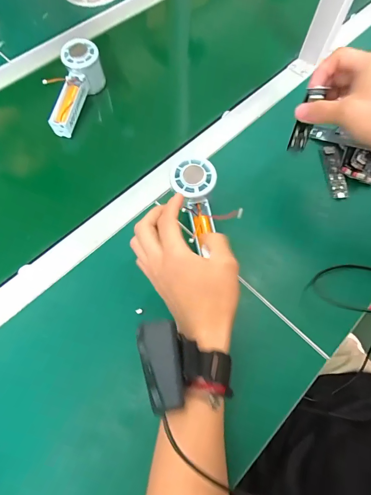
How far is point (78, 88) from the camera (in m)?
0.427
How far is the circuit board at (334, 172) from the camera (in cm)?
43.5
